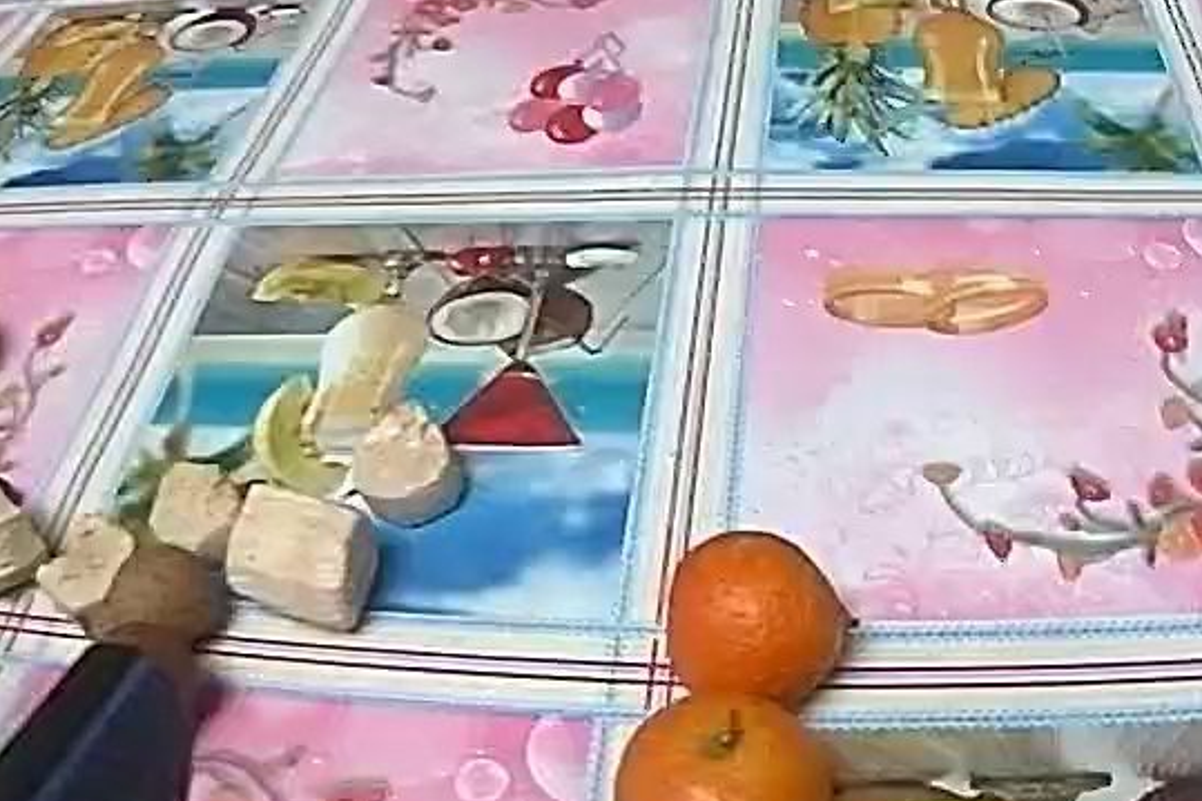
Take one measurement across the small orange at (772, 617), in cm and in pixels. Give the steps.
True size ≈ 3.2 cm
Opposite edges: (667, 602), (846, 629)
Size in the image = √((846 - 667)² + (629 - 602)²) = 181 px
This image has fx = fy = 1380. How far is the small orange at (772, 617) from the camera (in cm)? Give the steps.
Distance = focal length × true size / size in the image = 1380 × 3.2 / 181 = 24.4 cm
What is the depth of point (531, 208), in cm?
37.0
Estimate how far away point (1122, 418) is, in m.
0.302
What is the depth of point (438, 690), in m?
0.252
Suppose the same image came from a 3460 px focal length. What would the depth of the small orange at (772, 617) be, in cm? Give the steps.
Distance = focal length × true size / size in the image = 3460 × 3.2 / 181 = 61.2 cm
